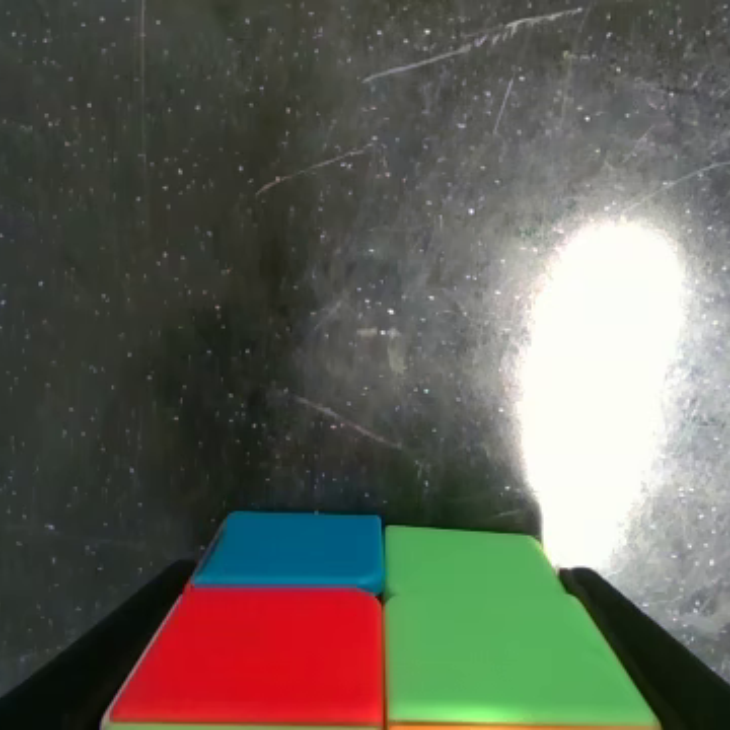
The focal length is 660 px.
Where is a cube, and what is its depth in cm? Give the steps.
Pixel: (278, 548)
Endpoints: (211, 547), (381, 554)
Apparent size = sqrt((381 - 211)**2 + (554 - 547)**2) = 170 px
Actual size ~ 2.4 cm
Depth = focal length * actual size / apparent size = 660 * 2.4 / 170 = 9.3 cm
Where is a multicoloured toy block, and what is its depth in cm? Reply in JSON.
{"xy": [282, 649], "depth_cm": 7.2}
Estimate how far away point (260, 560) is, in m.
0.091
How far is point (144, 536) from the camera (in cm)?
11.1
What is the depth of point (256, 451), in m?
0.109
